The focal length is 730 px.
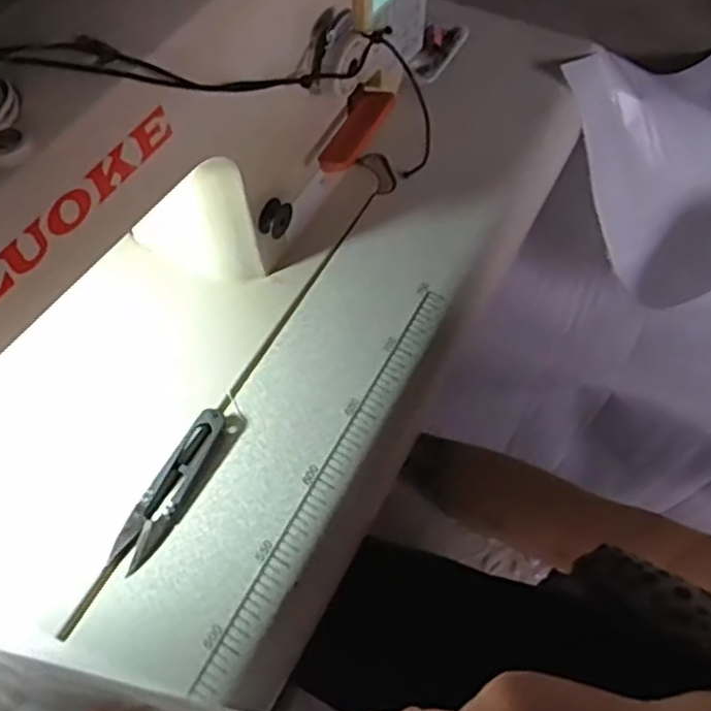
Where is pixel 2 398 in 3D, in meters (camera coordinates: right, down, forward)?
(-0.233, 0.028, 0.468)

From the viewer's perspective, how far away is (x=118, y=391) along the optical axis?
1.594 ft

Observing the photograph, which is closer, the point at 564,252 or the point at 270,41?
the point at 270,41

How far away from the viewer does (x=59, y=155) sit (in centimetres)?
28.9

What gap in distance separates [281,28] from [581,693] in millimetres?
367

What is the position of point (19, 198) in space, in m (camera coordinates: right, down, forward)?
(-0.137, -0.064, 0.283)

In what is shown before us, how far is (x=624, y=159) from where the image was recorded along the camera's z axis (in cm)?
68.6

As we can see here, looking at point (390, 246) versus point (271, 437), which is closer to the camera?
point (271, 437)

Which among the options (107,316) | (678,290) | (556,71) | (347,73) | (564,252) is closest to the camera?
(347,73)

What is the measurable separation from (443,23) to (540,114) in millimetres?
154

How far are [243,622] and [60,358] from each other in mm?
215

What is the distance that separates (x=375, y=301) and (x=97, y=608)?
25.6 centimetres

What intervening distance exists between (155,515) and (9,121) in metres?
0.238

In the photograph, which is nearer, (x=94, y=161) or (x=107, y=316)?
(x=94, y=161)

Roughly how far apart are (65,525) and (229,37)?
299 mm

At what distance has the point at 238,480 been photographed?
1.448ft

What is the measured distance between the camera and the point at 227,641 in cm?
39.9

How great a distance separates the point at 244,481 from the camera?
1.448 feet

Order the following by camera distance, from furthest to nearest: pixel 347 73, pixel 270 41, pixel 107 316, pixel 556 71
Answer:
pixel 556 71 → pixel 107 316 → pixel 347 73 → pixel 270 41

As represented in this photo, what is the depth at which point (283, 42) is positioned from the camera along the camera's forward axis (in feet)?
1.293

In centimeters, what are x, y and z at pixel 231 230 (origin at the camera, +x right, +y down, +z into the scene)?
(-8.1, -8.1, 46.1)

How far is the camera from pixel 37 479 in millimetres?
453

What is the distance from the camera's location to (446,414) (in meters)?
0.801
